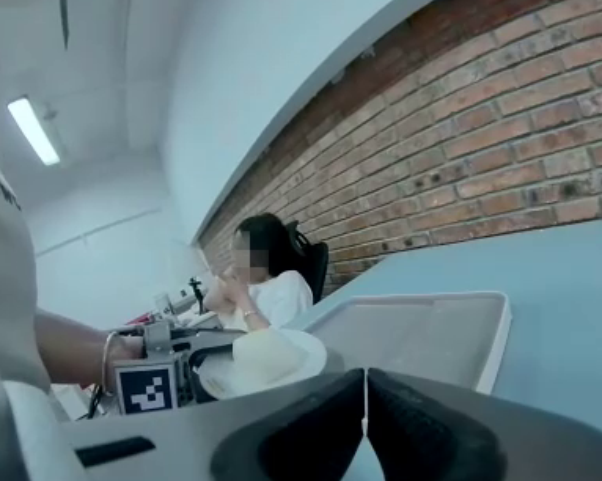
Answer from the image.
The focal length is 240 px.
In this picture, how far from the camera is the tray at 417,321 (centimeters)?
Looks like 29.2 cm.
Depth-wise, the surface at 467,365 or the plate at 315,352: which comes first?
The surface at 467,365 is nearer.
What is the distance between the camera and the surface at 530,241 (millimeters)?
I'd estimate 368 mm.
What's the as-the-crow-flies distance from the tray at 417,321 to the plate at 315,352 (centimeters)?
roughly 14.8 cm
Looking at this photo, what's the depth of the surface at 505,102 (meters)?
It's about 0.393 m away.
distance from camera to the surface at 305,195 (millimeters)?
I'd estimate 1172 mm.
